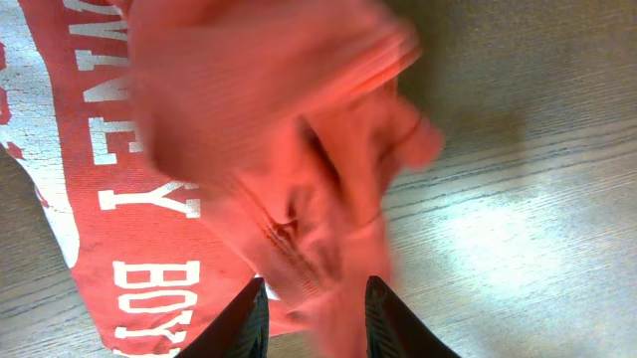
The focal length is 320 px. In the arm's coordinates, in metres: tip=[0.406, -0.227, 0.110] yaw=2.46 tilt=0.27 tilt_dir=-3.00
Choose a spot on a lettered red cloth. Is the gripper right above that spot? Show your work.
Lettered red cloth: pixel (277, 122)
Going straight down, the gripper lands at: (292, 212)
Error right in the picture ≈ -0.007 m
Error up in the picture ≈ 0.045 m
Picture right, in the arm's axes = (cos(yaw), sin(yaw)) = (cos(2.46), sin(2.46)) = (-0.777, 0.630)
Picture up, in the arm's axes = (-sin(yaw), cos(yaw)) = (-0.630, -0.777)
Move = error right × picture right + error up × picture up = -0.007 × (-0.777, 0.630) + 0.045 × (-0.630, -0.777) = (-0.023, -0.039) m
Target = tip + move = (0.406, -0.227) + (-0.023, -0.039) = (0.383, -0.266) m
Length of the move = √((-0.023)² + (-0.039)²) = 0.045 m
Lined up (within 0.02 m)? 0.045 ≥ 0.02, so no
